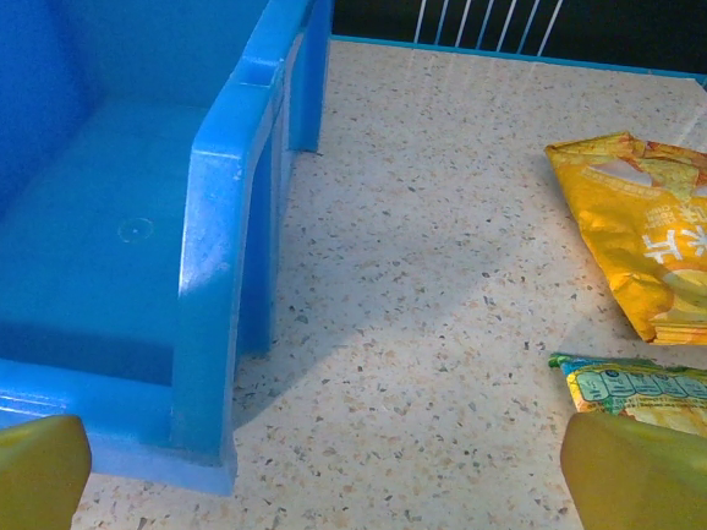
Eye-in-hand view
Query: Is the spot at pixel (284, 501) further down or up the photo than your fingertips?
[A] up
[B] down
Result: B
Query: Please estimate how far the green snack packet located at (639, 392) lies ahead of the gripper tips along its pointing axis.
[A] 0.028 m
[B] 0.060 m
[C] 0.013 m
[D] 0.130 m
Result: B
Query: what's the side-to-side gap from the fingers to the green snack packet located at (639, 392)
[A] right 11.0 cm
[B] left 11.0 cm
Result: A
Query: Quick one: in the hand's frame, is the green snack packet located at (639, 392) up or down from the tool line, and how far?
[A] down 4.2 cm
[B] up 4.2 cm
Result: A
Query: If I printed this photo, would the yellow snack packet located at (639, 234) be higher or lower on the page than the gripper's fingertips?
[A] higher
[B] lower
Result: A
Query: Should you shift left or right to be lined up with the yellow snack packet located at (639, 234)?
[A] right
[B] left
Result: A
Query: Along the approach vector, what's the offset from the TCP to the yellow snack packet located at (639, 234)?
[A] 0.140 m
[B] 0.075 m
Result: A
